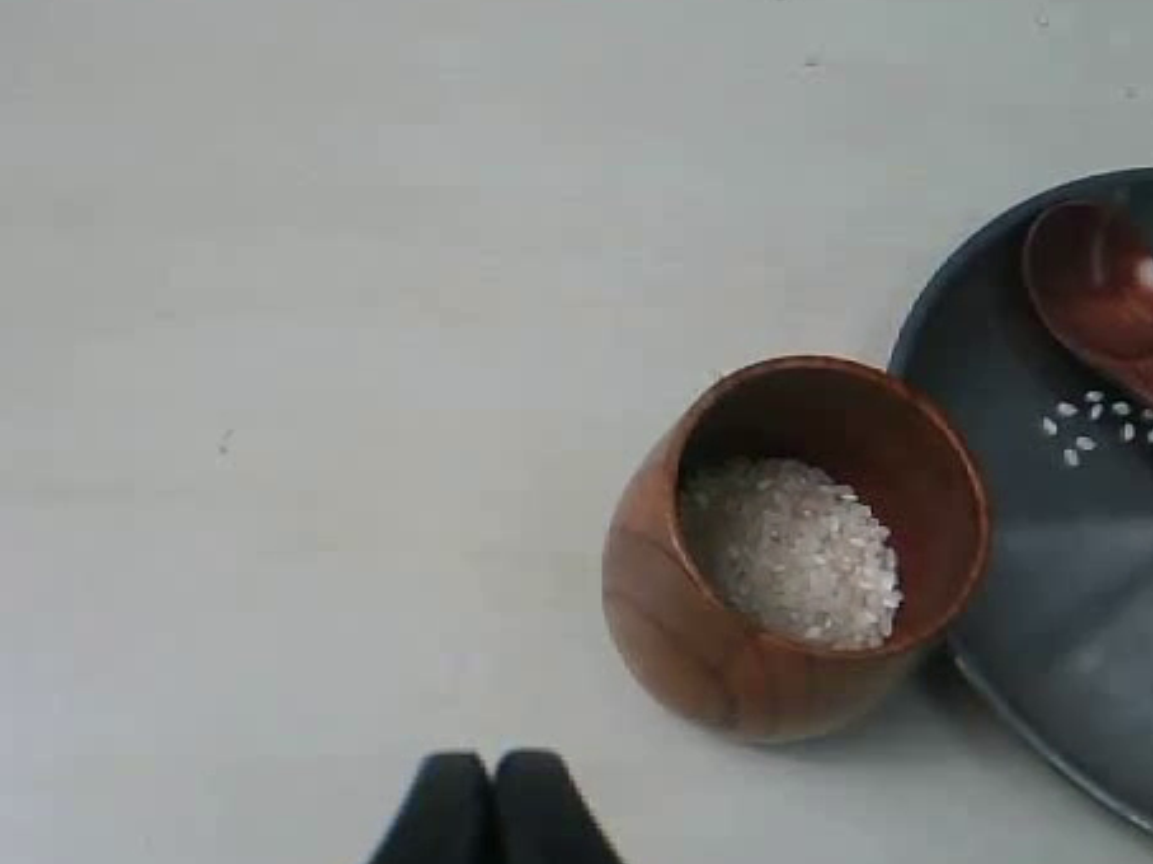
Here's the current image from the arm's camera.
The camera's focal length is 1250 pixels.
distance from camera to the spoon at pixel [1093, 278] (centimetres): 36
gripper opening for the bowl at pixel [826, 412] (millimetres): 87
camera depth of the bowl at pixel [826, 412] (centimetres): 28
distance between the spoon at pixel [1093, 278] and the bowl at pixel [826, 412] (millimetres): 134
